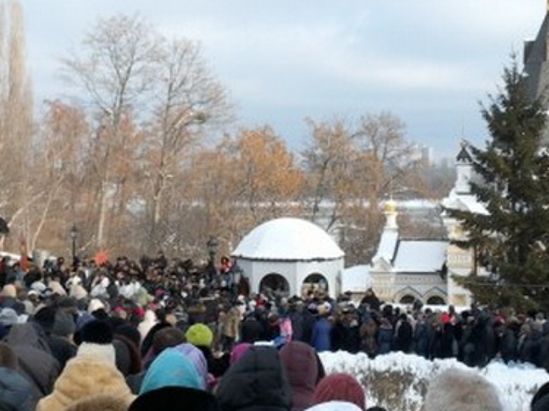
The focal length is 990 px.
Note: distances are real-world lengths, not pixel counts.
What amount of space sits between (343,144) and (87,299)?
48.5 metres

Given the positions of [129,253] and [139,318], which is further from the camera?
[129,253]

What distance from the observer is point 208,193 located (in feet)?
181

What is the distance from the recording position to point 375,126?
65731 mm

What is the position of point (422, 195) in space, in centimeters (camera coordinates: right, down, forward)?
(1053, -73, 7036)

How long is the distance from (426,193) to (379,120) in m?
8.32

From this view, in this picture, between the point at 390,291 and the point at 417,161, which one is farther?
the point at 417,161

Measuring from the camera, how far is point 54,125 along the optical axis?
51.8 metres

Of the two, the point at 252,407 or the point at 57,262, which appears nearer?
the point at 252,407

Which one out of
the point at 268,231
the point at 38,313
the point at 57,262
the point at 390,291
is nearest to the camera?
the point at 38,313

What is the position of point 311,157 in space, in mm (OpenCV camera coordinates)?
(2315, -3053, 62559)

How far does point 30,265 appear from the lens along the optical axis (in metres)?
22.3

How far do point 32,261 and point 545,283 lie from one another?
14.6 m

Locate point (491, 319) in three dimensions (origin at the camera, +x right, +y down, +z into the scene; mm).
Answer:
(3975, 2095, 18106)

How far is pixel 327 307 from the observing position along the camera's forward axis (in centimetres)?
1873

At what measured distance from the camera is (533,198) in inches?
1191

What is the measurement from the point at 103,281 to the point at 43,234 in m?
32.7

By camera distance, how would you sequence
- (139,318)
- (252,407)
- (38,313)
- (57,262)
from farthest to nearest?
(57,262) > (139,318) > (38,313) > (252,407)

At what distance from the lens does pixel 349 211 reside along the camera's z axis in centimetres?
5937

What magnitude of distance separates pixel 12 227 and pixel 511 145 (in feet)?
83.9

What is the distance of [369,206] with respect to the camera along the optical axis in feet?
196

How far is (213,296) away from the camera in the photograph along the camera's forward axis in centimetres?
1976

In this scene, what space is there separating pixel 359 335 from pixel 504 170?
45.9ft
